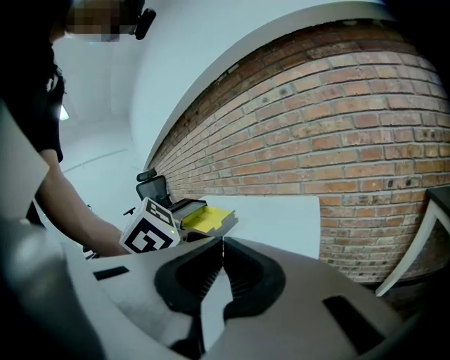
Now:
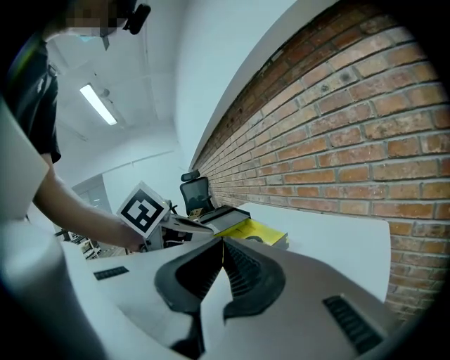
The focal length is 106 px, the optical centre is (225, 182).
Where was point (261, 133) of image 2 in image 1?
[213, 134]
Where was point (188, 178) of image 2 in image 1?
[144, 178]
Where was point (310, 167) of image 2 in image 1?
[251, 161]
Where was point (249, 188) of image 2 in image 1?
[205, 182]
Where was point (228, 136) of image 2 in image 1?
[184, 135]
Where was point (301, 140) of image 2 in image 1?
[244, 140]
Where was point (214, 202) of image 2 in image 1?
[173, 200]
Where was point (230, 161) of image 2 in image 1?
[186, 158]
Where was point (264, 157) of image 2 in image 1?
[216, 154]
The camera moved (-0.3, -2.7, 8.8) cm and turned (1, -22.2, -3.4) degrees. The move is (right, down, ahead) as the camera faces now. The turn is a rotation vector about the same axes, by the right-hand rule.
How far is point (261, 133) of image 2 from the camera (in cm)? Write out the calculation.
Same point in image 1: (213, 134)
Lens distortion: small
Without the rotation = (213, 134) rotated by (-1, 22.2, 3.4) degrees = (258, 135)
Disparity in x = 258 − 261 = -3 px, too small to triangulate
Depth ≈ 52.3 cm
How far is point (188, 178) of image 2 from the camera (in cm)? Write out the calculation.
Same point in image 1: (144, 178)
Lens distortion: too large to triangulate
Depth ≈ 163.5 cm
